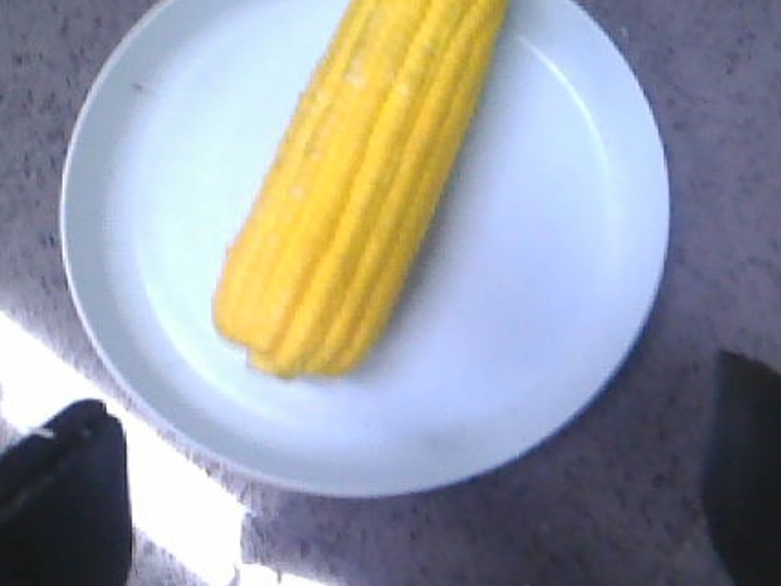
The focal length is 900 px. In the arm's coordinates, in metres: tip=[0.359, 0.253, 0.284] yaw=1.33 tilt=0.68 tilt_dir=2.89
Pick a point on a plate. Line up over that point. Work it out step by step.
Plate: at (527, 301)
Going straight down, the gripper lands at: (419, 490)
Error right in the picture ~ 0.035 m
Error up in the picture ~ 0.056 m
Picture right, in the arm's axes = (cos(yaw), sin(yaw)) = (cos(1.33), sin(1.33)) = (0.238, 0.971)
Picture up, in the arm's axes = (-sin(yaw), cos(yaw)) = (-0.971, 0.238)
Move = error right * picture right + error up * picture up = 0.035 * (0.238, 0.971) + 0.056 * (-0.971, 0.238) = (-0.046, 0.047) m
Goal = tip + move = (0.359, 0.253) + (-0.046, 0.047) = (0.313, 0.300) m
Distance to move = sqrt((-0.046)**2 + 0.047**2) = 0.066 m
Already lined up (within 0.02 m)? 0.066 >= 0.02, so no
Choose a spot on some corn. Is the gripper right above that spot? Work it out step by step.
Corn: at (319, 260)
Going straight down, the gripper lands at: (419, 490)
Error right in the picture ~ -0.025 m
Error up in the picture ~ 0.058 m
Picture right, in the arm's axes = (cos(yaw), sin(yaw)) = (cos(1.33), sin(1.33)) = (0.238, 0.971)
Picture up, in the arm's axes = (-sin(yaw), cos(yaw)) = (-0.971, 0.238)
Move = error right * picture right + error up * picture up = -0.025 * (0.238, 0.971) + 0.058 * (-0.971, 0.238) = (-0.062, -0.010) m
Goal = tip + move = (0.359, 0.253) + (-0.062, -0.010) = (0.297, 0.243) m
Distance to move = sqrt((-0.062)**2 + (-0.010)**2) = 0.063 m
Lined up (within 0.02 m)? 0.063 >= 0.02, so no
